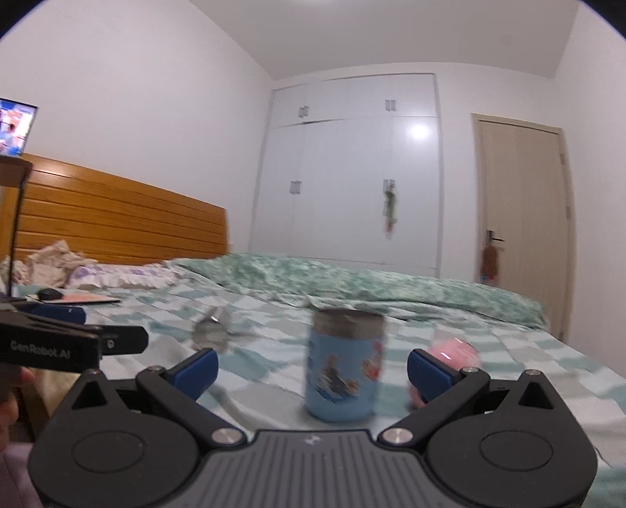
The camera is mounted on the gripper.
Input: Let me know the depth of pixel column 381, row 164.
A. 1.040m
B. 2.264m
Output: B.
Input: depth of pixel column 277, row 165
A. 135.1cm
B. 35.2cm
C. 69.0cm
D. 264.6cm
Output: D.
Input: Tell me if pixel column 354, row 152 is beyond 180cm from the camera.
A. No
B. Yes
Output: B.
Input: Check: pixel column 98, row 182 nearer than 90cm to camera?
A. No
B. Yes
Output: A.
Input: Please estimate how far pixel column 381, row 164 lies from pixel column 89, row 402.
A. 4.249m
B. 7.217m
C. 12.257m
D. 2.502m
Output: D.
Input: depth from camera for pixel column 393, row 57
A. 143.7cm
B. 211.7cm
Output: B.
